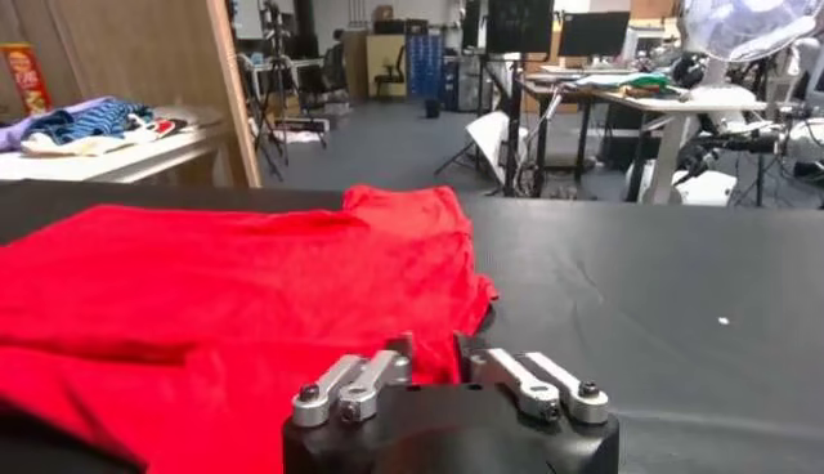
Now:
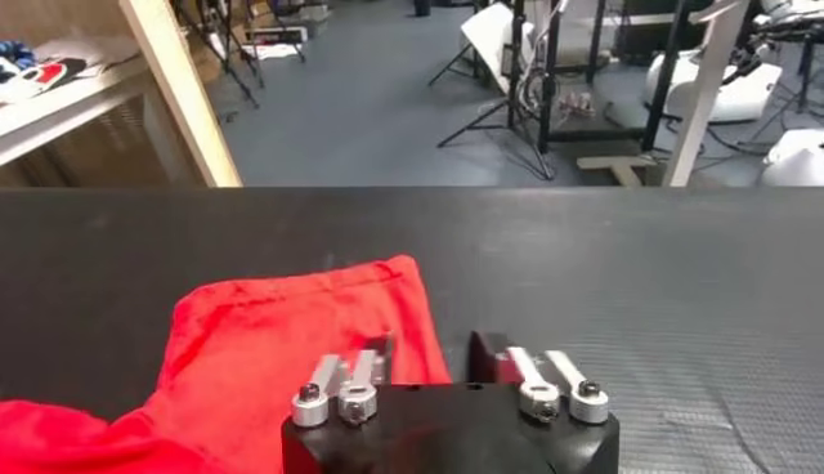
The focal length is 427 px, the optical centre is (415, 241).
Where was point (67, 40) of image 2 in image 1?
[171, 107]
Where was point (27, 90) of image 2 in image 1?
[148, 137]
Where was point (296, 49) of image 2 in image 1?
[319, 137]
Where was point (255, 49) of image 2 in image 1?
[284, 134]
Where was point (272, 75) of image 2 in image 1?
[296, 156]
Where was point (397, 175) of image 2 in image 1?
hidden
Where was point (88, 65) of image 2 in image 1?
[188, 124]
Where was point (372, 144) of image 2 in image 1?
hidden
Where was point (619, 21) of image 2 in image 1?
[603, 133]
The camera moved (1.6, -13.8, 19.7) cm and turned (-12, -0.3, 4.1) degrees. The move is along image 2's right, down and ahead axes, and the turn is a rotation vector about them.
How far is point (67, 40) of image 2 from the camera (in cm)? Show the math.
Same point in image 1: (171, 107)
Lens distortion: small
Without the rotation = (171, 107) rotated by (12, 0.3, -4.1) degrees = (139, 21)
Shift in x = 139 − 67 = 72 px
Pixels from centre = 139 − 415 = -276 px
Depth = (focal length × move right − pixels from centre × move ahead) / shift = (427 × 1.6 − (-276) × 19.7) / 72 = (683.2 − (-5437.2)) / 72 = 6120.4 / 72 = 85.0 cm
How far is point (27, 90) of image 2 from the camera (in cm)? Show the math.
Same point in image 1: (148, 137)
Lens distortion: small
Without the rotation = (148, 137) rotated by (12, 0.3, -4.1) degrees = (121, 58)
Shift in x = 121 − 27 = 94 px
Pixels from centre = 121 − 415 = -294 px
Depth = (focal length × move right − pixels from centre × move ahead) / shift = (427 × 1.6 − (-294) × 19.7) / 94 = (683.2 − (-5791.8)) / 94 = 6475 / 94 = 68.9 cm
